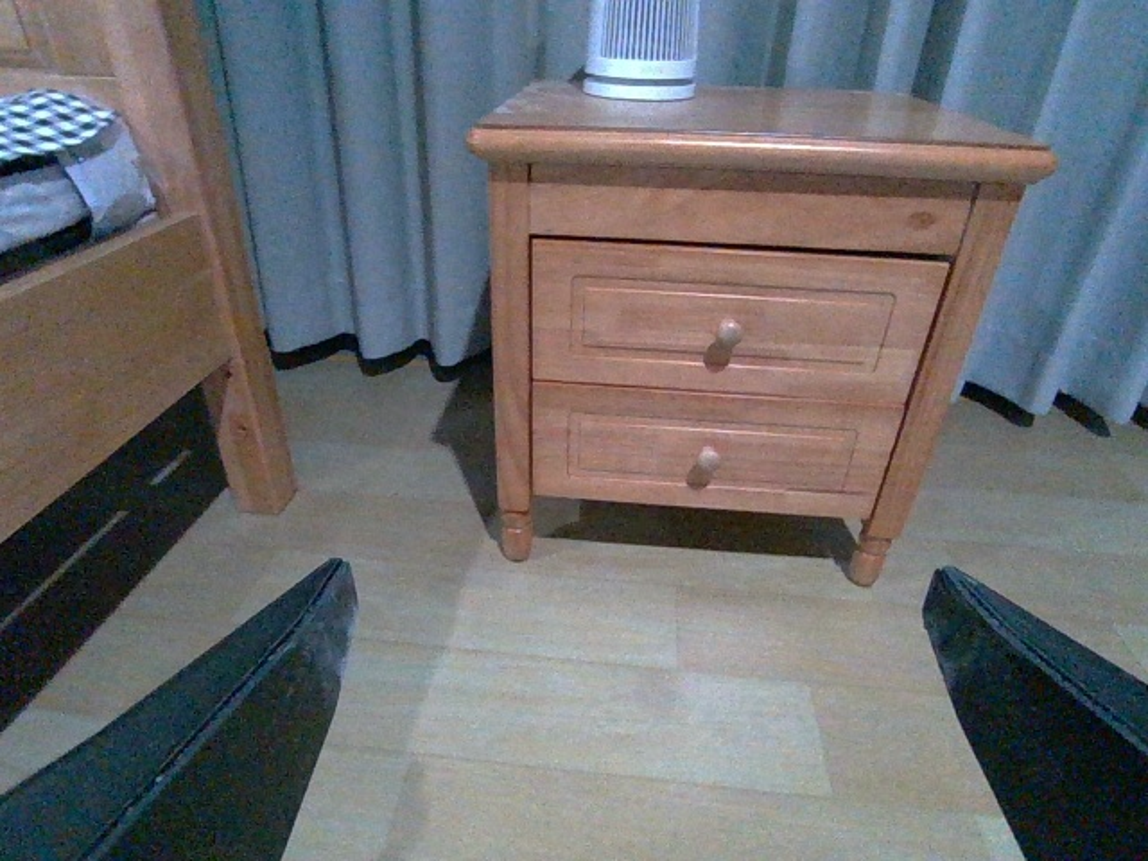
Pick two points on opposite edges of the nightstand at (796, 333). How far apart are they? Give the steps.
True size ≈ 43.0 cm
Edge pixels: (492, 311), (968, 346)
Size in the image = √((968 - 492)² + (346 - 311)²) = 477 px
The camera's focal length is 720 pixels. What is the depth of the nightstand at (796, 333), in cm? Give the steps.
Depth = focal length × true size / size in the image = 720 × 43.0 / 477 = 64.9 cm
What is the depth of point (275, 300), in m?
1.104
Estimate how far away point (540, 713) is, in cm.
66.8
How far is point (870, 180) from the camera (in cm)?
57.4
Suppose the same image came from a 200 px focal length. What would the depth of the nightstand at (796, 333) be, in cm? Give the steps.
Depth = focal length × true size / size in the image = 200 × 43.0 / 477 = 18.0 cm
